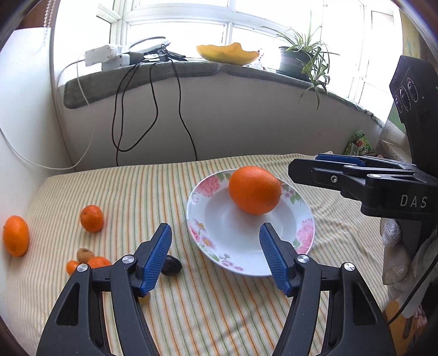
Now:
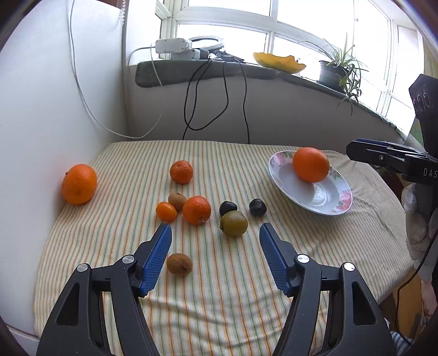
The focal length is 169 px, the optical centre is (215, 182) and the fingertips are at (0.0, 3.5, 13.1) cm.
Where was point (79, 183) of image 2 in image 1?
[12, 238]
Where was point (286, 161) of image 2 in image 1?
[221, 186]
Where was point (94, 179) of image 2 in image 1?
[25, 231]
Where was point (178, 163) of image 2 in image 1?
[85, 210]
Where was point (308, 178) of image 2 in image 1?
[251, 210]
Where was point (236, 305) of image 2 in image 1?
out of view
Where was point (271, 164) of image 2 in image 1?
[194, 197]
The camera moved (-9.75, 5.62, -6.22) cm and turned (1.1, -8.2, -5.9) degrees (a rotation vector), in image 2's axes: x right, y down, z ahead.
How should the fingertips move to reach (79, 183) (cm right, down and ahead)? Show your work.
Same point in image 1: (12, 238)
Lens distortion: too large to triangulate
Depth by eye ~ 19.5 cm
Right of the camera ~ -20.7 cm
Down from the camera ~ 0.2 cm
Offset = (right, down, depth) - fingertips = (-20.7, 0.2, 19.5) - (0.0, 3.5, 13.1) = (-20.7, -3.3, 6.4) cm
Between the fingers? no
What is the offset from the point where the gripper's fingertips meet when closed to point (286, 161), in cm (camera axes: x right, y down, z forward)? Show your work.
Same point in image 1: (221, 186)
Lens distortion: too large to triangulate
Depth by eye ~ 31.6 cm
Right of the camera ~ 14.2 cm
Down from the camera ~ -4.2 cm
Offset = (right, down, depth) - fingertips = (14.2, -4.2, 31.6) - (0.0, 3.5, 13.1) = (14.2, -7.7, 18.5) cm
Between the fingers? no
